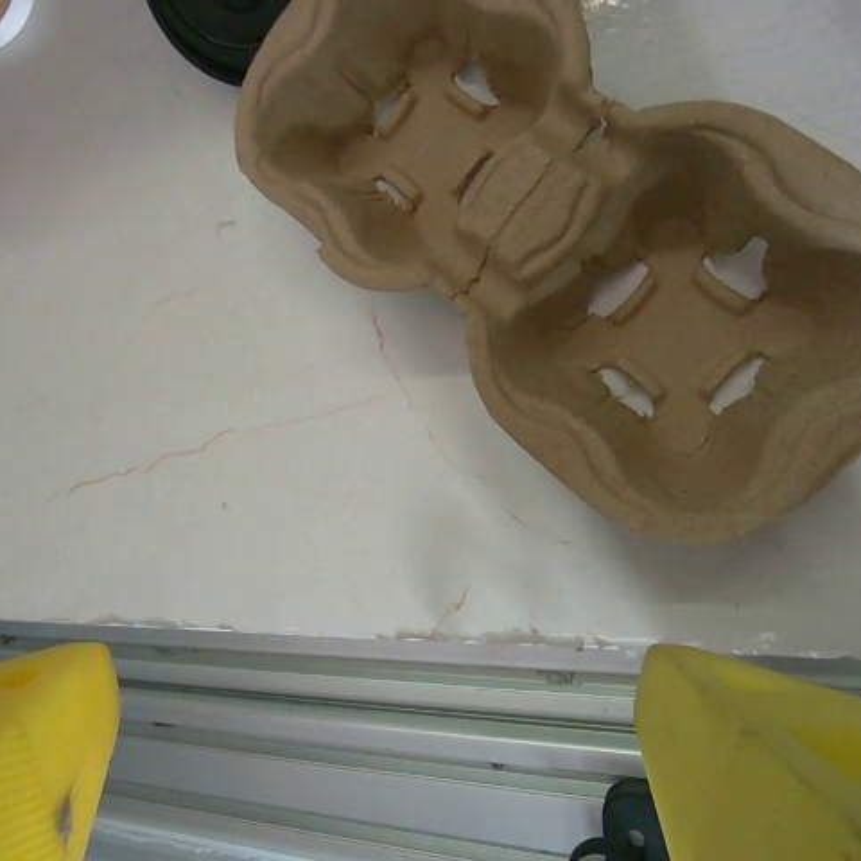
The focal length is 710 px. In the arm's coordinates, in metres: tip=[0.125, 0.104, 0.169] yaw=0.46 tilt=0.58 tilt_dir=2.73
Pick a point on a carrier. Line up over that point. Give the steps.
Carrier: at (605, 305)
Going straight down, the gripper lands at: (557, 516)
Offset right in the picture ≈ 0.014 m
Offset up in the picture ≈ 0.072 m
Picture right, in the arm's axes = (cos(yaw), sin(yaw)) = (cos(0.46), sin(0.46)) = (0.896, 0.444)
Picture up, in the arm's axes = (-sin(yaw), cos(yaw)) = (-0.444, 0.896)
Move = offset right * picture right + offset up * picture up = 0.014 * (0.896, 0.444) + 0.072 * (-0.444, 0.896) = (-0.019, 0.071) m
Target = tip + move = (0.125, 0.104) + (-0.019, 0.071) = (0.106, 0.175) m
Length of the move = sqrt((-0.019)^2 + 0.071^2) = 0.073 m
Already lined up (within 0.02 m)? 0.073 >= 0.02, so no
